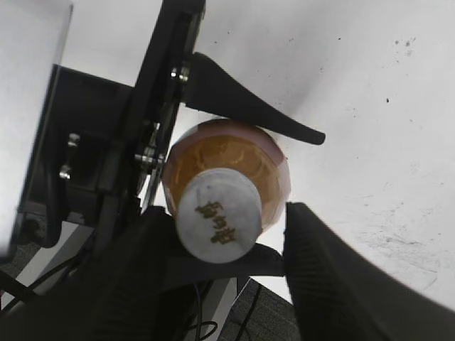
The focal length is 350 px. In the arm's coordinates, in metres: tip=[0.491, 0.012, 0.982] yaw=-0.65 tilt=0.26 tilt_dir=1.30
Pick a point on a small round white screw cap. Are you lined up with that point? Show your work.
Small round white screw cap: at (218, 215)
Going straight down, the gripper lands at: (225, 230)
Gap right in the picture ≈ -0.002 m
Gap up in the picture ≈ 0.009 m
Picture right, in the arm's axes = (cos(yaw), sin(yaw)) = (cos(-0.65), sin(-0.65)) = (0.796, -0.605)
Picture up, in the arm's axes = (-sin(yaw), cos(yaw)) = (0.605, 0.796)
Move = gap right × picture right + gap up × picture up = -0.002 × (0.796, -0.605) + 0.009 × (0.605, 0.796) = (0.004, 0.008) m
Target = tip + move = (0.491, 0.012) + (0.004, 0.008) = (0.495, 0.020) m
Length of the move = √(0.004² + 0.008²) = 0.009 m
Lined up (within 0.02 m)? 0.009 < 0.02, so yes
